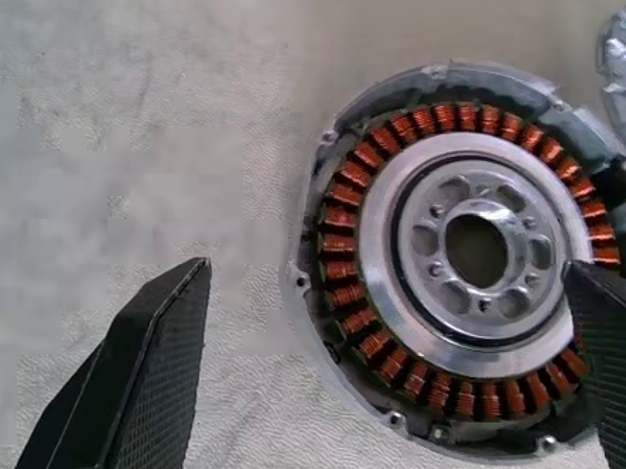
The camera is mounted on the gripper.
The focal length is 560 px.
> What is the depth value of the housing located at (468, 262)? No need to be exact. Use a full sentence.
The housing located at (468, 262) sits 148 mm from the camera.
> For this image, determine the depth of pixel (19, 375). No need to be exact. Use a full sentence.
Along the camera's viewing axis, pixel (19, 375) is 128 mm out.
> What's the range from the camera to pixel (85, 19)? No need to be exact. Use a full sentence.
The estimated depth of pixel (85, 19) from the camera is 152 mm.
